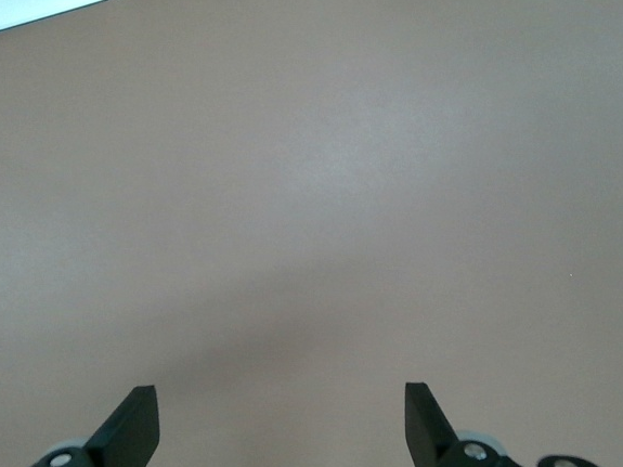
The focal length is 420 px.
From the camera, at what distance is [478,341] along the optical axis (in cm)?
64.2

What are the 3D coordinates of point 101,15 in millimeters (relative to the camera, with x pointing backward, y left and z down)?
(-624, 315, -326)

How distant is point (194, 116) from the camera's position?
0.63 metres

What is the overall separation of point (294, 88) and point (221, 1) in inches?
6.56

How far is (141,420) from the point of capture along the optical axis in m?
0.13

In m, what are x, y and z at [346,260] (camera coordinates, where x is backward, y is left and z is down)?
(-0.638, -0.052, 0.041)

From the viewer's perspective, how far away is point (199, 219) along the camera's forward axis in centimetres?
63.9

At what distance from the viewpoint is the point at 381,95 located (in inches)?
24.54

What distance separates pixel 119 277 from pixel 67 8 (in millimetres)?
412

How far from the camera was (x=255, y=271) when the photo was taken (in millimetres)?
642

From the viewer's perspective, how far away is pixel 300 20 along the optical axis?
619mm

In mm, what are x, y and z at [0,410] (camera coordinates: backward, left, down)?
(-661, 500, 284)

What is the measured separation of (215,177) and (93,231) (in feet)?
0.68

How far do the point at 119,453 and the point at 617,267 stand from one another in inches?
28.74

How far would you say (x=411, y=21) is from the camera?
616 mm

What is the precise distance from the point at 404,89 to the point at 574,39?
258mm

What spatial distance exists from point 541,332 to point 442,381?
0.17 metres

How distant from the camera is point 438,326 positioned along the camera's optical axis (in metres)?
0.64
